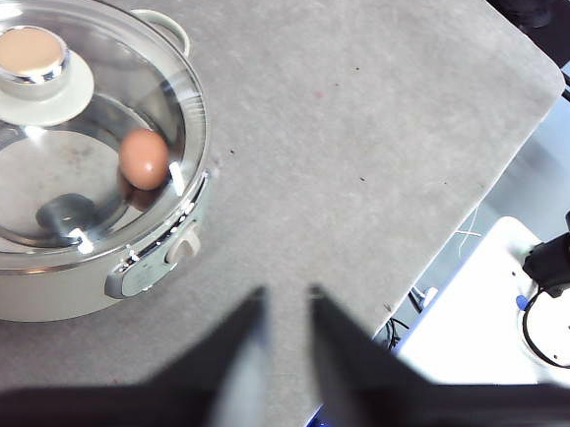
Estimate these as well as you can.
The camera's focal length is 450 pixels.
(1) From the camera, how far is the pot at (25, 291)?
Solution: 293 mm.
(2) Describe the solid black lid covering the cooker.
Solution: The lid isn't solid black; it is clear and see-through, with a pale knob.
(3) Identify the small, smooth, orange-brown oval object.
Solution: An egg
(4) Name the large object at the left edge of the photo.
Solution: It is a pale cooking pot with a clear lid and a control on its front.
